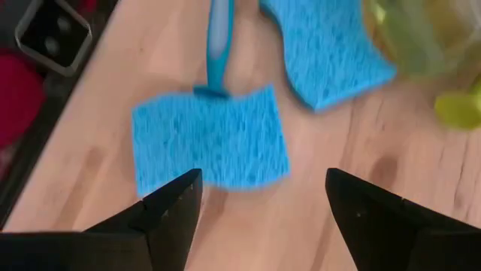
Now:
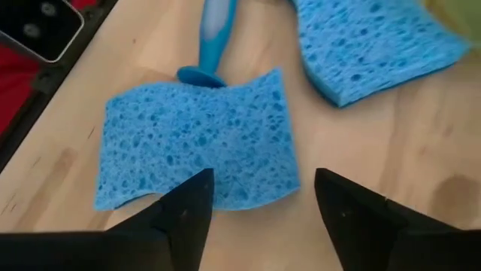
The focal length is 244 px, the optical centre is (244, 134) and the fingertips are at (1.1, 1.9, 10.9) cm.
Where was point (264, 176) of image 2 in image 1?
[266, 166]
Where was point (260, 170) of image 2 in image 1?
[262, 161]
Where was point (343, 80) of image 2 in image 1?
[317, 94]
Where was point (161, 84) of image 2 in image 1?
[178, 96]
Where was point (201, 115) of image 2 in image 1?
[215, 121]
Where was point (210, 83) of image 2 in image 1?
[218, 95]
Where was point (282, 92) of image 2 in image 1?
[275, 101]
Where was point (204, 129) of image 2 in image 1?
[219, 131]
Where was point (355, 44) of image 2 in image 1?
[325, 65]
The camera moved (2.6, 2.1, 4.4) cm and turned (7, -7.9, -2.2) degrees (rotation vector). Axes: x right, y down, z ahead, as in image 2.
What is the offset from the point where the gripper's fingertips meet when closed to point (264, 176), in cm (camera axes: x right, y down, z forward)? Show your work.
Same point in image 1: (266, 166)
Lens distortion: small
Corrected for the turn = (266, 166) rotated by (-7, 7.9, 2.2) degrees = (300, 200)
Disparity in x = 300 - 264 = 36 px
Pixels from centre = 300 - 244 = 56 px
Depth = (focal length · move right - pixels from centre · move ahead) / disparity = (244 · 2.6 - 56 · 4.4) / 36 = (634.4 - 246.4) / 36 = 388 / 36 = 10.8 cm
Right of the camera = (x - centre x) · depth / focal length = (264 - 244) · 10.8 / 244 = 0.9 cm
Down from the camera = (y - centre y) · depth / focal length = (176 - 134) · 10.8 / 244 = 1.9 cm
From the fingertips = (right, down, depth) - fingertips = (0.9, 1.9, 10.8) - (1.1, 1.9, 10.9) = (-0.2, 0.0, -0.1) cm
Between the fingers? yes
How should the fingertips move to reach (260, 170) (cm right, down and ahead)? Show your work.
Same point in image 1: (262, 161)
Lens distortion: small
Corrected for the turn = (262, 161) rotated by (-7, 7.9, 2.2) degrees = (296, 194)
Disparity in x = 296 - 260 = 36 px
Pixels from centre = 296 - 244 = 52 px
Depth = (focal length · move right - pixels from centre · move ahead) / disparity = (244 · 2.6 - 52 · 4.4) / 36 = (634.4 - 228.8) / 36 = 405.6 / 36 = 11.3 cm
Right of the camera = (x - centre x) · depth / focal length = (260 - 244) · 11.3 / 244 = 0.7 cm
Down from the camera = (y - centre y) · depth / focal length = (170 - 134) · 11.3 / 244 = 1.7 cm
From the fingertips = (right, down, depth) - fingertips = (0.7, 1.7, 11.3) - (1.1, 1.9, 10.9) = (-0.4, -0.2, 0.4) cm
Between the fingers? yes
